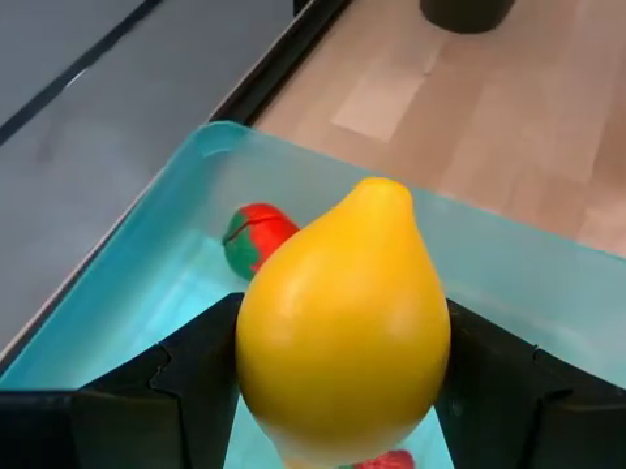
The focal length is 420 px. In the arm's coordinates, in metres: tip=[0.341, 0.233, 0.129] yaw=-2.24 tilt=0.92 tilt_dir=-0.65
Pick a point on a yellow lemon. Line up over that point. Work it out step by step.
Yellow lemon: pixel (343, 325)
Going straight down, the gripper lands at: (335, 312)
Error right in the image: about 0.000 m
Error up in the image: about -0.016 m
Image right, in the arm's axes = (cos(yaw), sin(yaw)) = (cos(-2.24), sin(-2.24)) = (-0.620, -0.784)
Image up, in the arm's axes = (-sin(yaw), cos(yaw)) = (0.784, -0.620)
Move = error right * image right + error up * image up = 0.000 * (-0.620, -0.784) + (-0.016) * (0.784, -0.620) = (-0.013, 0.010) m
Goal = tip + move = (0.341, 0.233) + (-0.013, 0.010) = (0.328, 0.243) m
Distance to move = sqrt((-0.013)^2 + 0.010^2) = 0.016 m
Lined up to begin with (within 0.02 m)? 0.016 < 0.02, so yes
